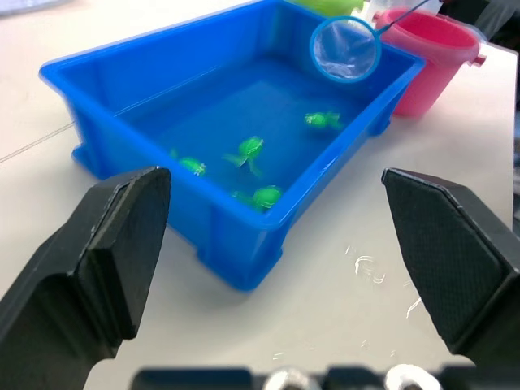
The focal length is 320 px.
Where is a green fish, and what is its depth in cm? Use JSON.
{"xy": [318, 119], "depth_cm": 33.4}
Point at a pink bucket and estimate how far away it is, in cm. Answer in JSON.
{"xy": [447, 49], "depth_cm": 32.8}
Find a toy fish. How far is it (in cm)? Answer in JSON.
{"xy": [249, 148], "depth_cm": 28.1}
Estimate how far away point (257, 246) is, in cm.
17.7
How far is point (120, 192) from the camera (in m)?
0.070
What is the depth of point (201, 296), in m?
0.212
